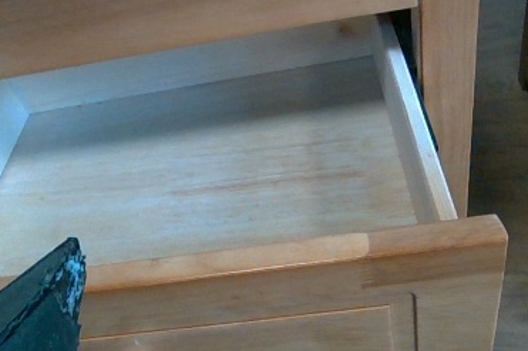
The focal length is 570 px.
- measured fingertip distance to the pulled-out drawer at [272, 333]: 7 inches
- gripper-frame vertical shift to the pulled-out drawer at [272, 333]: 6 inches down
